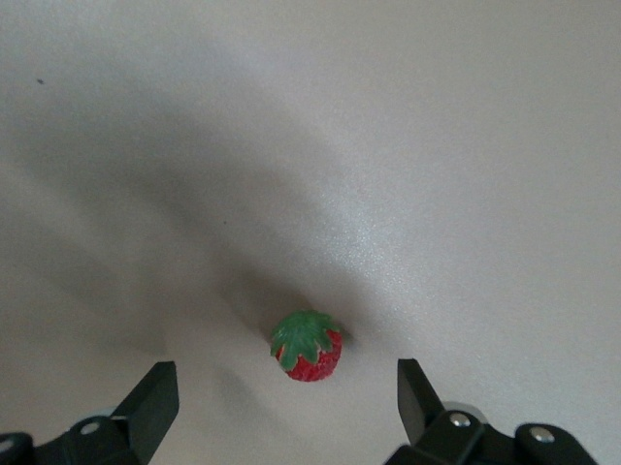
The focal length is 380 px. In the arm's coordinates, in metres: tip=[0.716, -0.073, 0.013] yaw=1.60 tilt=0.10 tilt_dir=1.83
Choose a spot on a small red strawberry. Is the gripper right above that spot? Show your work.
Small red strawberry: pixel (307, 338)
Where the gripper would land: (288, 370)
Offset right in the image ≈ 0.008 m
Offset up in the image ≈ 0.015 m
Image right, in the arm's axes = (cos(yaw), sin(yaw)) = (cos(1.60), sin(1.60)) = (-0.029, 1.000)
Image up, in the arm's axes = (-sin(yaw), cos(yaw)) = (-1.000, -0.029)
Move = offset right × image right + offset up × image up = 0.008 × (-0.029, 1.000) + 0.015 × (-1.000, -0.029) = (-0.015, 0.008) m
Goal = tip + move = (0.716, -0.073) + (-0.015, 0.008) = (0.701, -0.065) m
Length of the move = √((-0.015)² + 0.008²) = 0.017 m
Lined up (within 0.02 m)? 0.017 < 0.02, so yes
